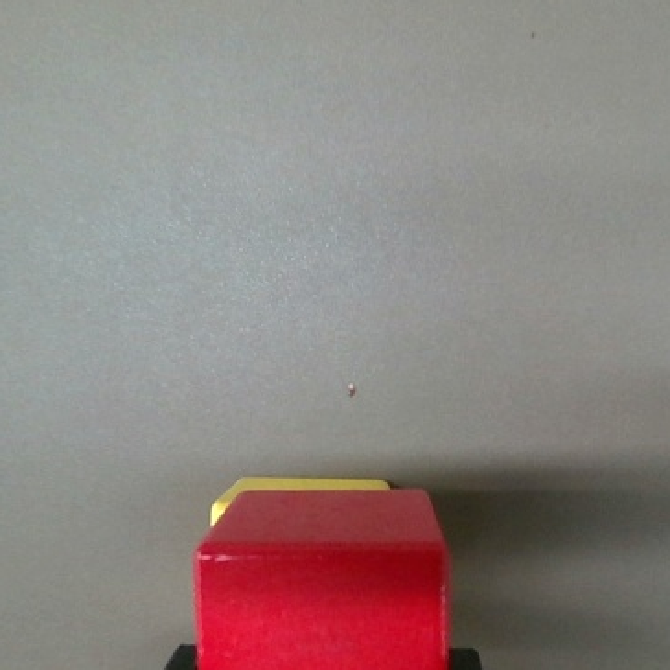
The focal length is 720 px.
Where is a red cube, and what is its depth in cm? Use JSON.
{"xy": [324, 652], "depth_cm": 13.7}
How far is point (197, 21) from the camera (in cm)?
22.1
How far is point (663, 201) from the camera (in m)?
0.228
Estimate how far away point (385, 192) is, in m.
0.226
